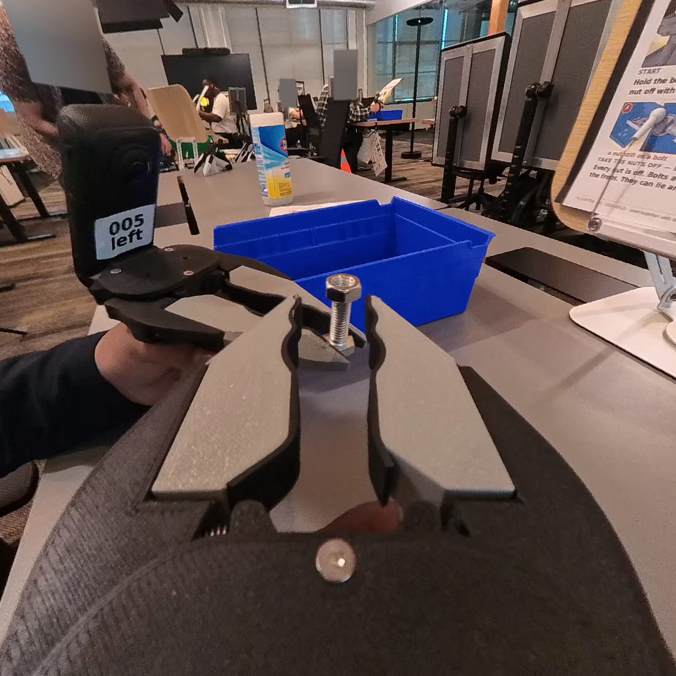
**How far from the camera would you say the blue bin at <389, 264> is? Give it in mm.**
~325 millimeters.

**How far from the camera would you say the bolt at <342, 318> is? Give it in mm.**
~167 millimeters.

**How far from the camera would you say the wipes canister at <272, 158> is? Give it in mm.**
~841 millimeters.

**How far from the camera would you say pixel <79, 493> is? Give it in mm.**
~62 millimeters.

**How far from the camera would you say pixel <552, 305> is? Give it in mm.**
~428 millimeters.

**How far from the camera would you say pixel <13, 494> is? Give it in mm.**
~386 millimeters.

